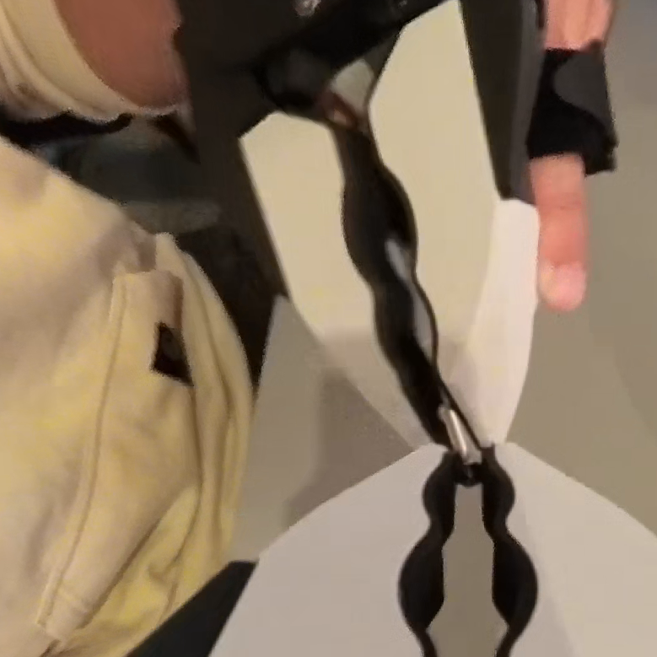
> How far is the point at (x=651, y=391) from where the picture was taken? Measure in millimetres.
256 millimetres.
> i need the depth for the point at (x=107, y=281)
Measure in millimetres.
466 millimetres.
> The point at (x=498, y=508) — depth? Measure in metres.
0.106 metres.
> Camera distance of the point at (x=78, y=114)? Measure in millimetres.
470 millimetres.
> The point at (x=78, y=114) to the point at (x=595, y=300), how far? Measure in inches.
12.8 inches.
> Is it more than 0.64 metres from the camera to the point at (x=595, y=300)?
No.
